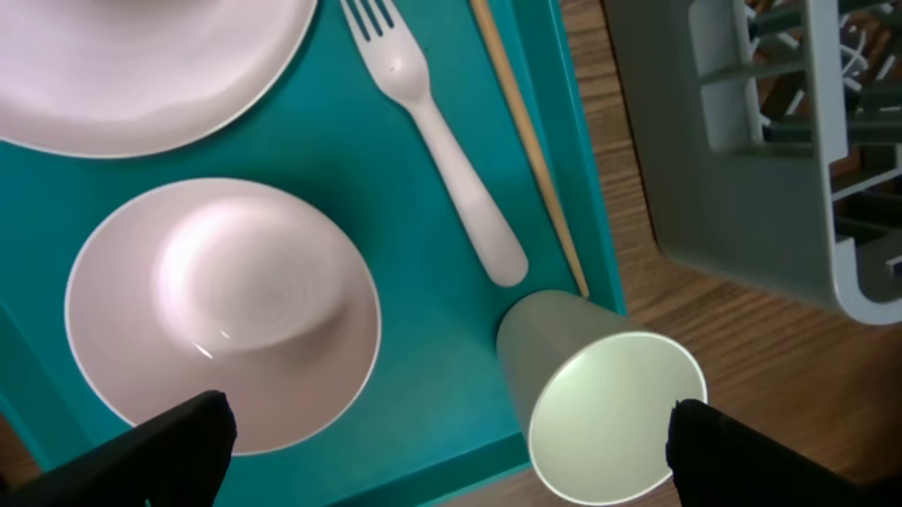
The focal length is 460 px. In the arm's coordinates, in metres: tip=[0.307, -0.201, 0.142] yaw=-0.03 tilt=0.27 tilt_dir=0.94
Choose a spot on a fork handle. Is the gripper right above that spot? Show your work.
Fork handle: pixel (493, 238)
Going straight down, the gripper lands at: (406, 255)
Gap right in the picture ≈ 0.044 m
Gap up in the picture ≈ 0.009 m
Picture right, in the arm's axes = (cos(yaw), sin(yaw)) = (cos(-0.03), sin(-0.03)) = (1.000, -0.030)
Picture up, in the arm's axes = (-sin(yaw), cos(yaw)) = (0.030, 1.000)
Move = gap right · picture right + gap up · picture up = 0.044 · (1.000, -0.030) + 0.009 · (0.030, 1.000) = (0.044, 0.008) m
Target = tip + move = (0.307, -0.201) + (0.044, 0.008) = (0.351, -0.193) m
Distance to move = √(0.044² + 0.008²) = 0.045 m
Lined up (within 0.02 m)? 0.045 ≥ 0.02, so no
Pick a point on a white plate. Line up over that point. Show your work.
White plate: pixel (133, 75)
Going straight down, the gripper lands at: (406, 255)
Gap right in the picture ≈ -0.116 m
Gap up in the picture ≈ 0.084 m
Picture right, in the arm's axes = (cos(yaw), sin(yaw)) = (cos(-0.03), sin(-0.03)) = (1.000, -0.030)
Picture up, in the arm's axes = (-sin(yaw), cos(yaw)) = (0.030, 1.000)
Move = gap right · picture right + gap up · picture up = -0.116 · (1.000, -0.030) + 0.084 · (0.030, 1.000) = (-0.113, 0.087) m
Target = tip + move = (0.307, -0.201) + (-0.113, 0.087) = (0.194, -0.114) m
Distance to move = √((-0.113)² + 0.087²) = 0.143 m
Lined up before the move (within 0.02 m)? 0.143 ≥ 0.02, so no
